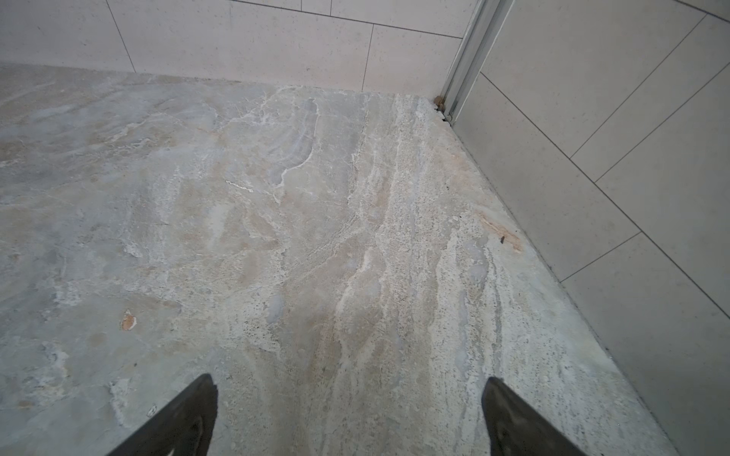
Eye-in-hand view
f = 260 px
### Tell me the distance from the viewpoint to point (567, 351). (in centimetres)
The camera is 19.3 cm from point (567, 351).

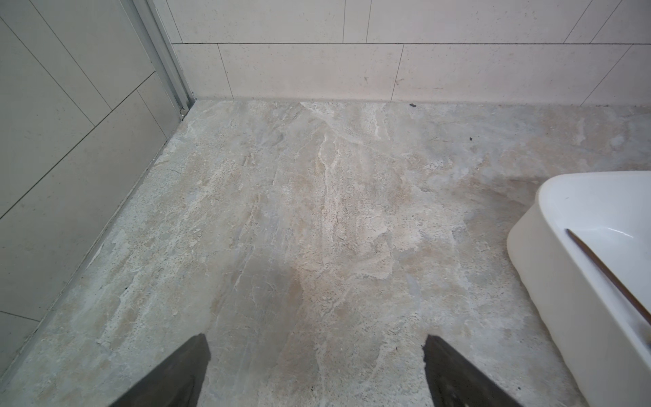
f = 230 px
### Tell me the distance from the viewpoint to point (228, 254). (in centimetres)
The camera is 23.7 cm from point (228, 254).

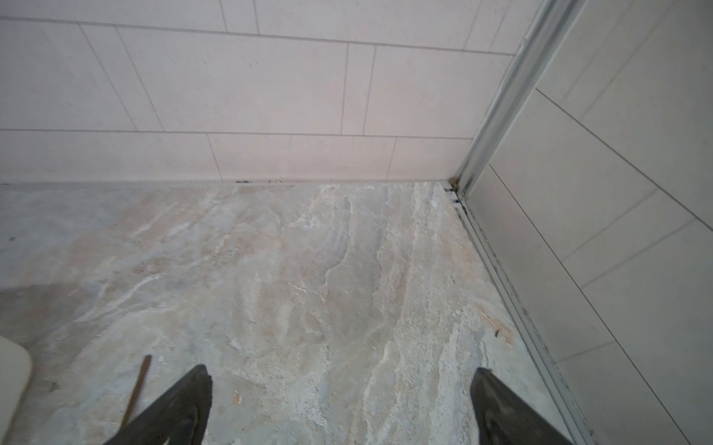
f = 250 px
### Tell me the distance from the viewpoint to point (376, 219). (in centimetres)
The camera is 40.4 cm from point (376, 219).

